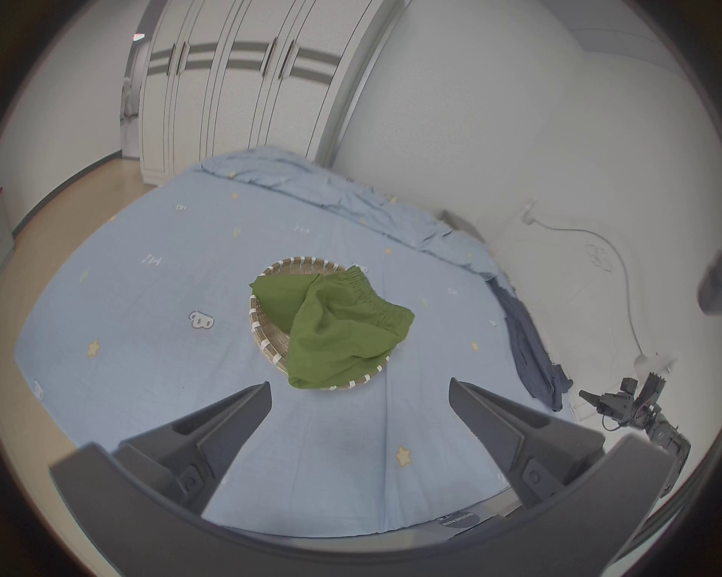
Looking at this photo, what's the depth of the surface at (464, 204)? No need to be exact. 1705 millimeters.
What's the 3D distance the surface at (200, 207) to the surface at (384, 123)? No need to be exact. 1490 millimeters.
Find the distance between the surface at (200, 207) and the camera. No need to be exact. 488 millimeters.
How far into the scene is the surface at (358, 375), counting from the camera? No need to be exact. 276 millimeters.
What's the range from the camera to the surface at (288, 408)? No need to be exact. 274 millimeters.
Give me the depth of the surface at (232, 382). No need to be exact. 260 millimeters.
